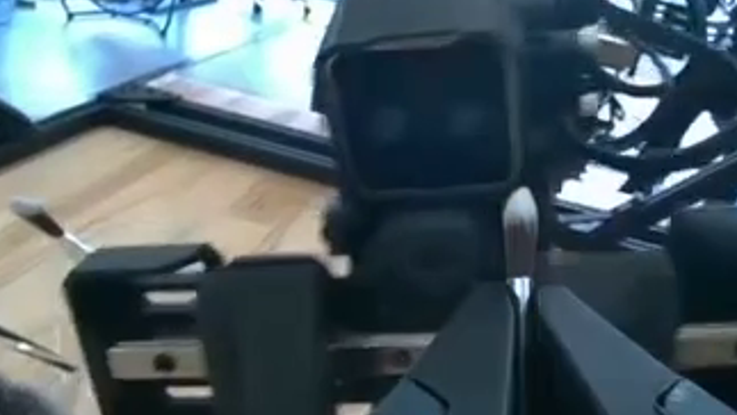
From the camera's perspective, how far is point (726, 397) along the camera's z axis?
175 millimetres

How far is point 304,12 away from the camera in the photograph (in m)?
4.449

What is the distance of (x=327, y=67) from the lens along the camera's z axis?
0.176 metres

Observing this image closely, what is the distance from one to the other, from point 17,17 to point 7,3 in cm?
17.3

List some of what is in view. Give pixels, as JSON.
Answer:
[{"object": "slim makeup brush", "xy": [519, 222]}]

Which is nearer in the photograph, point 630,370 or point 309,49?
point 630,370

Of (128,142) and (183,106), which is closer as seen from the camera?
(128,142)

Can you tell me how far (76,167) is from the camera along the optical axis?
2.229 ft

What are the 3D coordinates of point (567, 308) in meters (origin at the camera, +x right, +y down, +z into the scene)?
(0.026, 0.013, 0.094)

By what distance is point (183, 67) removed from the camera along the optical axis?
3647mm

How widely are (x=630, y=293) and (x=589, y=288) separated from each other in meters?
0.010

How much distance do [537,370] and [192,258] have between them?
121mm

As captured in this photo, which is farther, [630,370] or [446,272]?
[446,272]

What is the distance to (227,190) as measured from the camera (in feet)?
2.239

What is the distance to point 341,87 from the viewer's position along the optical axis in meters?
0.178

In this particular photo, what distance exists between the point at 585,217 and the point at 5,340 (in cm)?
48.0

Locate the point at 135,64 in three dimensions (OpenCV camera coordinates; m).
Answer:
(-1.070, -0.665, 3.576)

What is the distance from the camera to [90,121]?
753 mm
